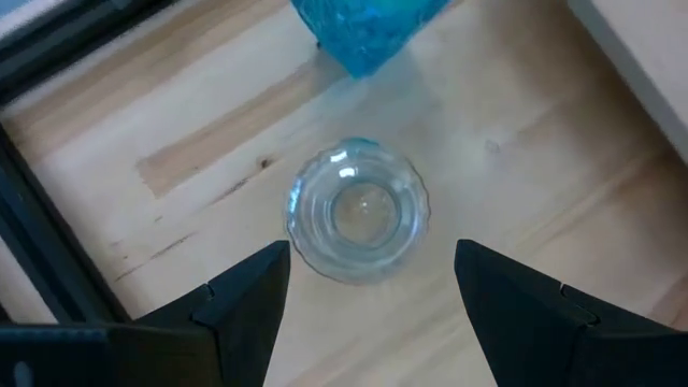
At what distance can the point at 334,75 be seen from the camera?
21.5cm

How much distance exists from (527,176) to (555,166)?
0.02m

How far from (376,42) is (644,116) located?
20.3 cm

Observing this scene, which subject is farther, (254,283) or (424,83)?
(424,83)

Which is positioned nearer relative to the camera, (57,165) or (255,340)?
(255,340)

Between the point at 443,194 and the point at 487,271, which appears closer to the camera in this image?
the point at 487,271

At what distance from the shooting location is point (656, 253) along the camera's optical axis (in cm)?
22.3

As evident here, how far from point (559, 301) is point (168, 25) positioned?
24.2 cm

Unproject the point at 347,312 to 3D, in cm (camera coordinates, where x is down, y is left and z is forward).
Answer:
(7.1, -0.1, 21.2)

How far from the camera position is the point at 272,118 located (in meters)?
0.21

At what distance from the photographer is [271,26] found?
214mm

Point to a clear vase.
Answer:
[357, 210]

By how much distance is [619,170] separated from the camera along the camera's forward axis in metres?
0.22

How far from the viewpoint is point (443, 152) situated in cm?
21.8

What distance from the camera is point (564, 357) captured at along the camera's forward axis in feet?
0.20

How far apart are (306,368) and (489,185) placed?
0.16m

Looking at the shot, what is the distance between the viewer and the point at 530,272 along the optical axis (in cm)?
8.1

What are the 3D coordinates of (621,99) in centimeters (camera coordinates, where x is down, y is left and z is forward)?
(-6.3, -18.0, 22.5)
